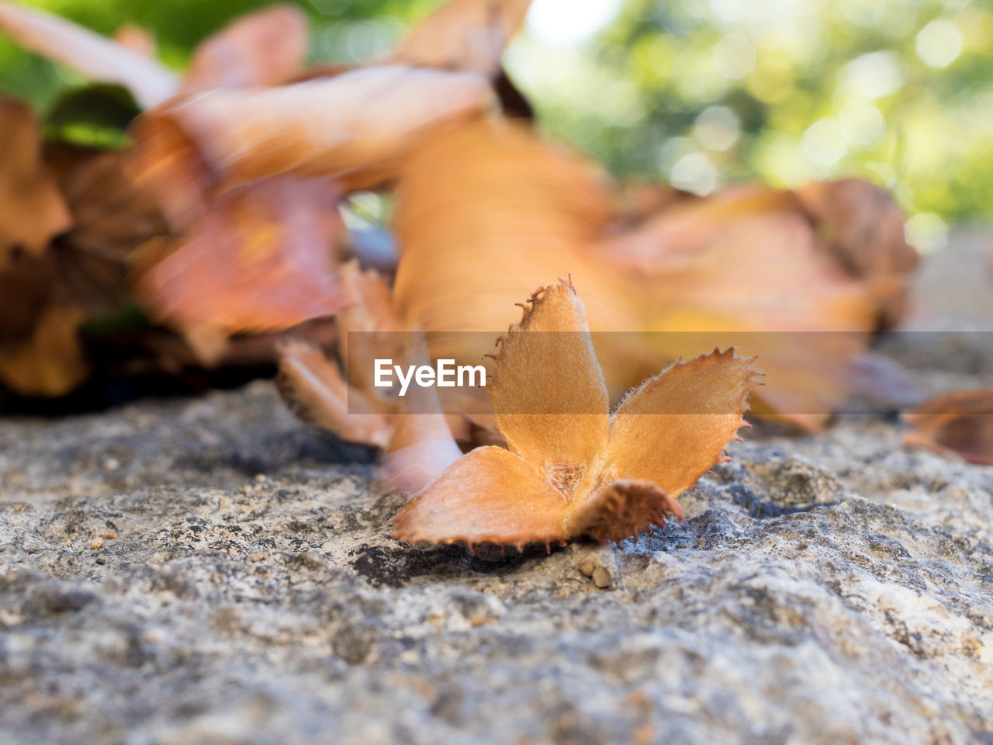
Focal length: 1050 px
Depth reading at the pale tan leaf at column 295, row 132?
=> 149 mm
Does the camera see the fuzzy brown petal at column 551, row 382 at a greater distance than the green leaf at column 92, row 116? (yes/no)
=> No
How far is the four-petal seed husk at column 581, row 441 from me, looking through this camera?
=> 113 mm
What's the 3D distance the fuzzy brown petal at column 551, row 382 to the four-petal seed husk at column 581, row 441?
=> 7 mm
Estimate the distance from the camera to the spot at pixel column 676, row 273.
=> 181 mm
